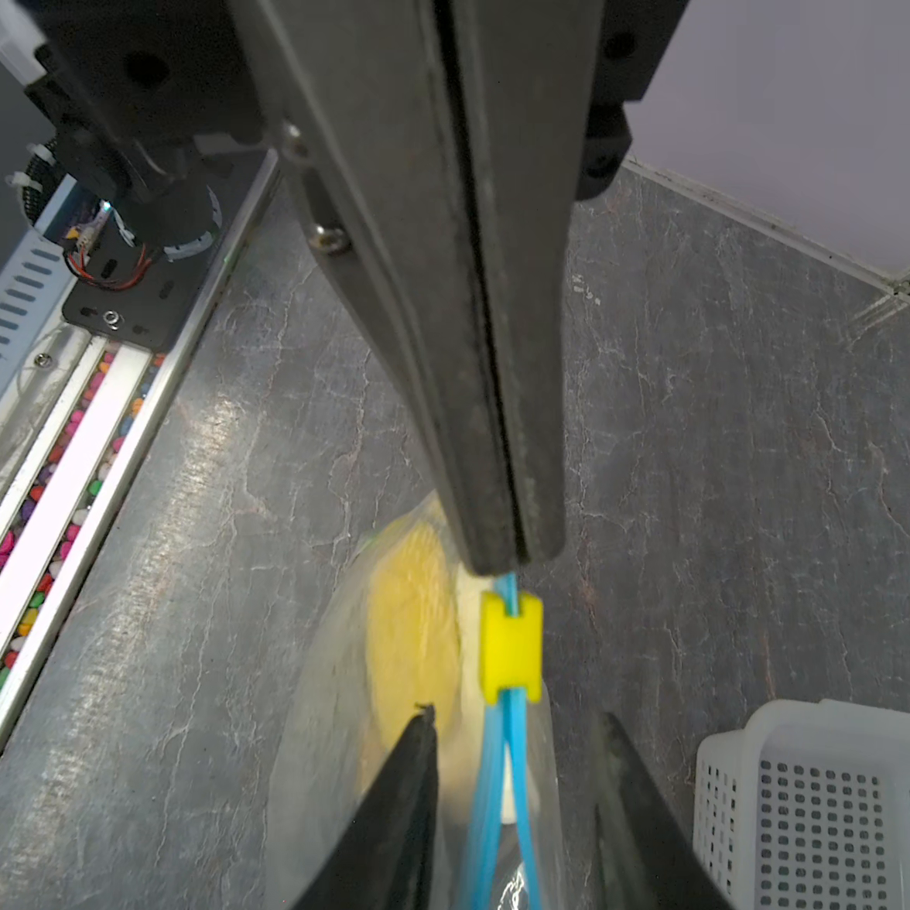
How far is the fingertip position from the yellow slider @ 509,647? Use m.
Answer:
Around 0.028 m
